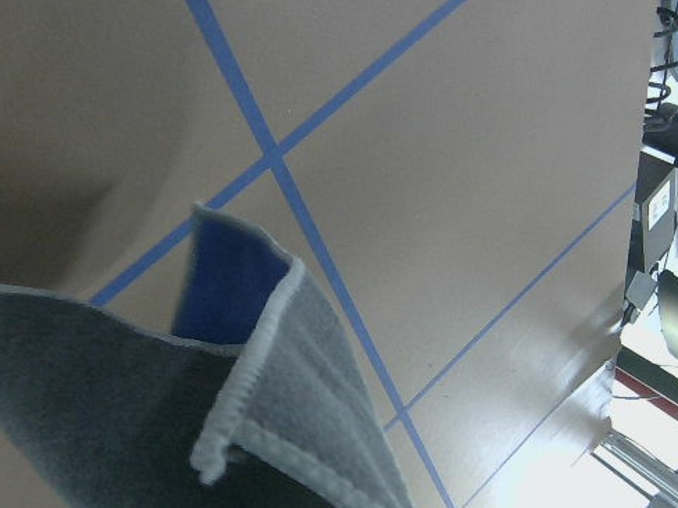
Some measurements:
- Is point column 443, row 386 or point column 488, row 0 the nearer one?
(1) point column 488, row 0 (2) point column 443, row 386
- 1
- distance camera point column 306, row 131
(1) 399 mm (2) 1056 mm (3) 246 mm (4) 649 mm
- 1
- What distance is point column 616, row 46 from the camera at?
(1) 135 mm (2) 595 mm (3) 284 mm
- 2
